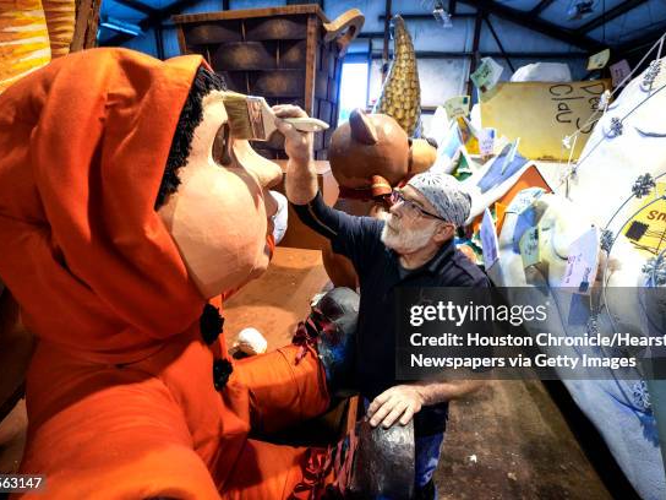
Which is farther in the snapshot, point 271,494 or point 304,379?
point 304,379

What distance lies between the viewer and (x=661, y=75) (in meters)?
1.31

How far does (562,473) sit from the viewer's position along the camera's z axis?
1.22m

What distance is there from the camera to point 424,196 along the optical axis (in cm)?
94

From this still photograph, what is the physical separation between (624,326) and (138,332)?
3.64 feet

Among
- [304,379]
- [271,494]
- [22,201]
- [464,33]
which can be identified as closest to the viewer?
[22,201]

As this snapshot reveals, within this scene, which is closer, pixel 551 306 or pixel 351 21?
pixel 551 306

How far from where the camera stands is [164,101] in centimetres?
42

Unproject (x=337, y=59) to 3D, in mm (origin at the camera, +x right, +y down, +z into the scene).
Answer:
(31, -1446, 2749)

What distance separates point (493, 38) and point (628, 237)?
22.3ft

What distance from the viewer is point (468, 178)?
2142 millimetres

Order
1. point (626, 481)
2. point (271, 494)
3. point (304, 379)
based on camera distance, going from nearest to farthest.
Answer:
point (271, 494) < point (304, 379) < point (626, 481)

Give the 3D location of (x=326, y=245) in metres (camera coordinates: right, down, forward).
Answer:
(-0.03, -0.02, 1.37)

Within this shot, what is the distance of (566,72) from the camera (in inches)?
133

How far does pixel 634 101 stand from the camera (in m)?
1.37

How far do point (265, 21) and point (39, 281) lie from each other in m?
2.24

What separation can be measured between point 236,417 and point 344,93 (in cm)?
701

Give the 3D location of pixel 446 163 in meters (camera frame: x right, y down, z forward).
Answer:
(0.74, -0.57, 2.39)

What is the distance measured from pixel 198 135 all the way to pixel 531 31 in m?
7.70

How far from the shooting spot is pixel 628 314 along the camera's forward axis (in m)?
0.92

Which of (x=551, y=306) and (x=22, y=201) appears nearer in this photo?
(x=22, y=201)

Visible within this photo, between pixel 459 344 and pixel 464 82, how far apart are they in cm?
691

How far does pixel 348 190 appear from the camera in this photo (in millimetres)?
1504
